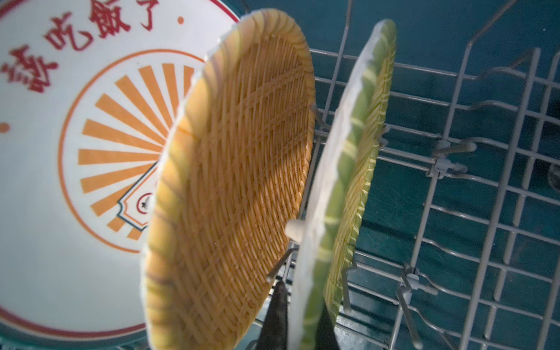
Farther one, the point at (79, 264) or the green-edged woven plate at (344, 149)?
the point at (79, 264)
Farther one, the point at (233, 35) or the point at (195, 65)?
the point at (195, 65)
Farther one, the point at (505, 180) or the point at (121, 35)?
the point at (505, 180)
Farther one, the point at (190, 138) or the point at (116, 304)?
the point at (116, 304)
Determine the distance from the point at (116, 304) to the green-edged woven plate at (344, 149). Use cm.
14.8 cm
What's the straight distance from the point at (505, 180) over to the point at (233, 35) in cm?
18.3 cm
